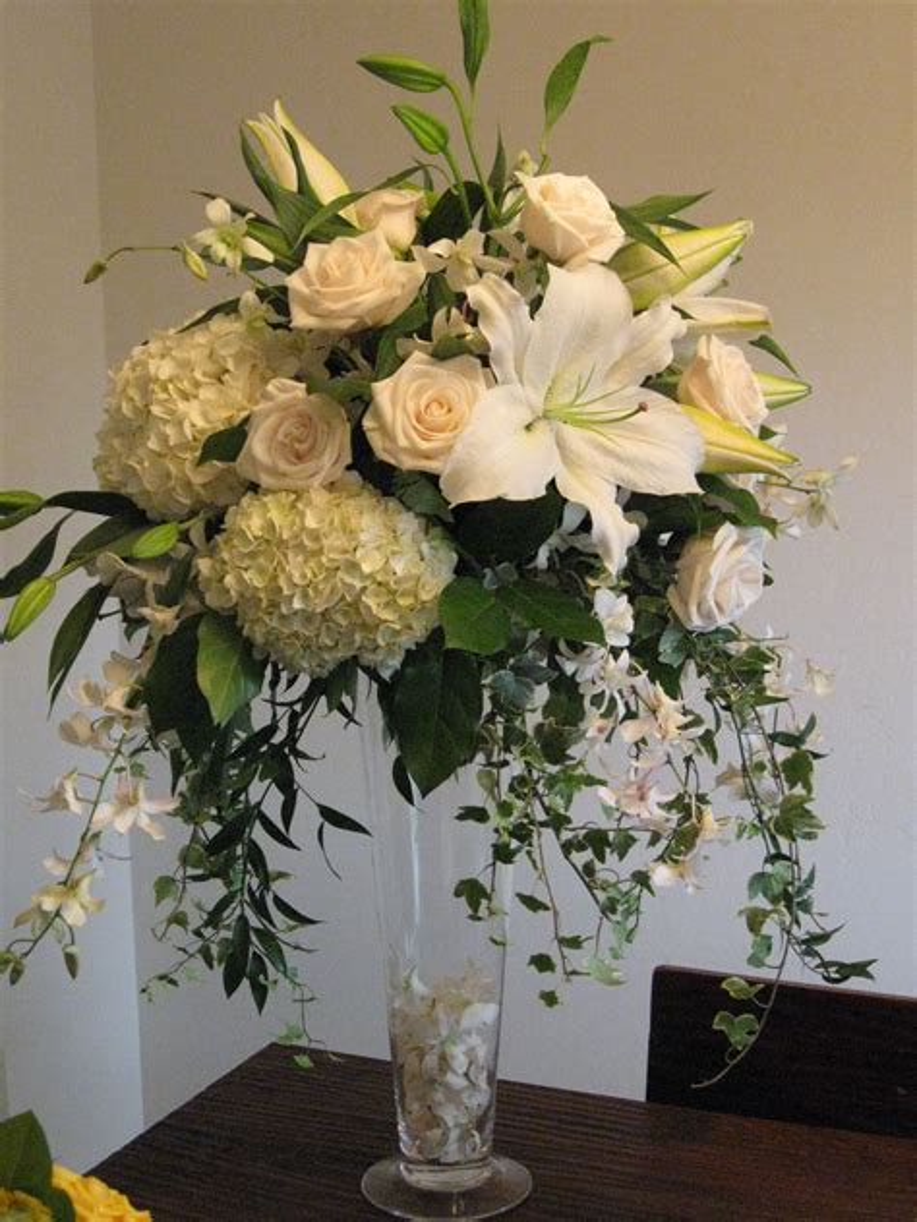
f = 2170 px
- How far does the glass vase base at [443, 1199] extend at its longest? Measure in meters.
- Around 0.135 m, longest side.
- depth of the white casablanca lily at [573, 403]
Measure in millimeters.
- About 1531 mm.
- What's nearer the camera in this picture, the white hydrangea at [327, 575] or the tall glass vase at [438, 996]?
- It looks like the white hydrangea is nearer.
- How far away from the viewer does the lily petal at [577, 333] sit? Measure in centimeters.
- Maybe 151.3 cm.
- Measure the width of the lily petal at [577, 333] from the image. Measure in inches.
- 2.5 in wide.
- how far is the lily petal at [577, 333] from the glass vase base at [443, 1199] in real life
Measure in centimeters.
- Just about 71.0 cm.
